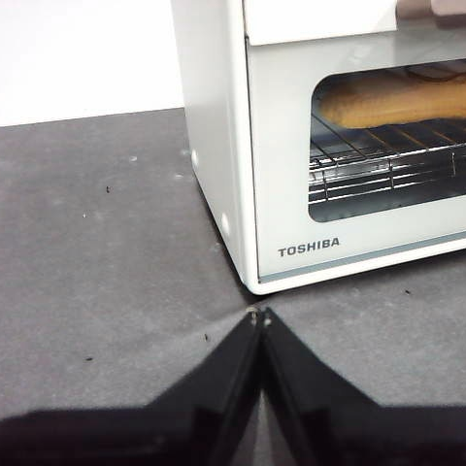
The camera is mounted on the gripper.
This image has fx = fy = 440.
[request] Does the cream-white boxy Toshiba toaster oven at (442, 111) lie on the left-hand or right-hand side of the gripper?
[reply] right
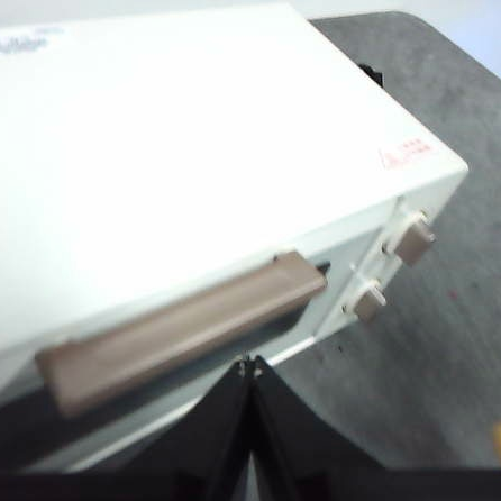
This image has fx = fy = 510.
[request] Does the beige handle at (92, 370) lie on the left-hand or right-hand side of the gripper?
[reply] left
